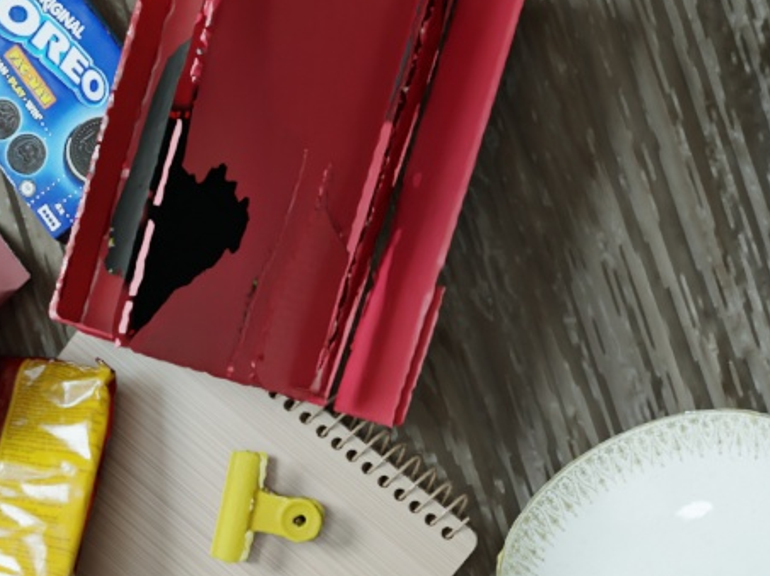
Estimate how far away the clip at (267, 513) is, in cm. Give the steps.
Edges: (238, 450), (238, 563)
Real size ~ 5.2 cm
Apparent size = 563 - 450 = 113 px
Focal length ~ 1560 px
Depth = focal length * real size / apparent size = 1560 * 5.2 / 113 = 71.8 cm
